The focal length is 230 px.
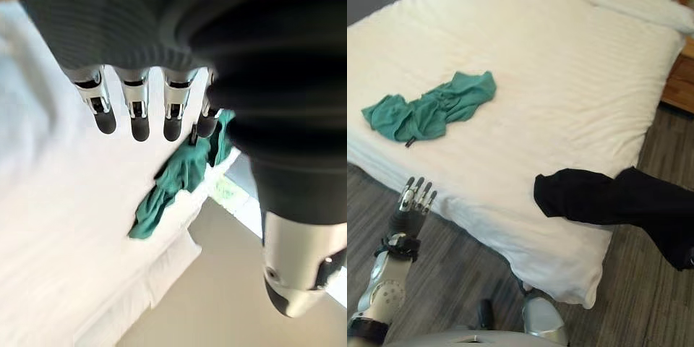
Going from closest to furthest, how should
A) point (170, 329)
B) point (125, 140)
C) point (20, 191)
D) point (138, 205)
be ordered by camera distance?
point (20, 191)
point (125, 140)
point (138, 205)
point (170, 329)

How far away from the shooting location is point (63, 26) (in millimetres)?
69

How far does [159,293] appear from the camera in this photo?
119.2cm

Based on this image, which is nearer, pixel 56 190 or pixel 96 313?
pixel 56 190

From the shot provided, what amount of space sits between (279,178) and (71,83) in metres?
0.188

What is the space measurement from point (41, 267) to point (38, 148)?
0.247 meters

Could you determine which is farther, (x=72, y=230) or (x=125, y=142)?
(x=72, y=230)

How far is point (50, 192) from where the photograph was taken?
262 mm

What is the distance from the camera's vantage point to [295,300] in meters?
0.090

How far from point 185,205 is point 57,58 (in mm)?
844

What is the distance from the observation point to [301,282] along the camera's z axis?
0.271ft

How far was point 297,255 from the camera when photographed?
0.076 meters

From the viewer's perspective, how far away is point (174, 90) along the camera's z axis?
0.141m

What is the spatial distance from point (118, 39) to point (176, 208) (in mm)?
778

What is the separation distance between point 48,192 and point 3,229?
60 millimetres

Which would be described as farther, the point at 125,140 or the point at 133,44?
the point at 125,140

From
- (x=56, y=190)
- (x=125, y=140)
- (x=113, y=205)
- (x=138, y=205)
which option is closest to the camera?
(x=56, y=190)

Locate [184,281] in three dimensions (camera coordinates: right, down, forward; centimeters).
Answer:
(6.3, 60.7, 123.7)

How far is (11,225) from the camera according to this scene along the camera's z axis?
0.822 ft

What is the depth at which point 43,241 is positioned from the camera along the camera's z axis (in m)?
0.317

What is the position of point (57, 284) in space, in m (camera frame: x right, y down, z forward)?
(-0.242, 0.232, 0.459)

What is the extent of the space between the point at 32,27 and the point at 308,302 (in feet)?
0.700

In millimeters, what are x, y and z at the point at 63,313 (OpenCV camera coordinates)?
(-316, 402, 627)
